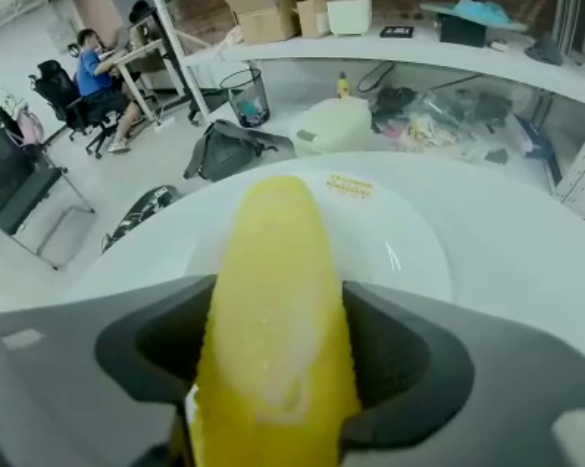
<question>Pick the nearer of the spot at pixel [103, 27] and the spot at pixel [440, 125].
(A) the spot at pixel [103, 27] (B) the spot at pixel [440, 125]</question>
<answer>B</answer>
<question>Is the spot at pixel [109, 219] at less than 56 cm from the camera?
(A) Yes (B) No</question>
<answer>B</answer>
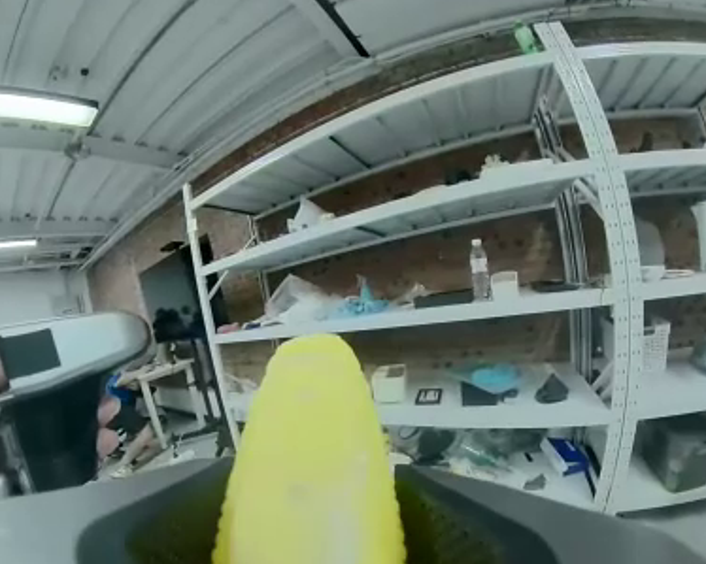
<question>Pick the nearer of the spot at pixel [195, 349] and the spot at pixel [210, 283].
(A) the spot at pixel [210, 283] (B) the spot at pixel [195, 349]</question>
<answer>A</answer>
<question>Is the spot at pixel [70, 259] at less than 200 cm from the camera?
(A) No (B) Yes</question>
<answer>A</answer>
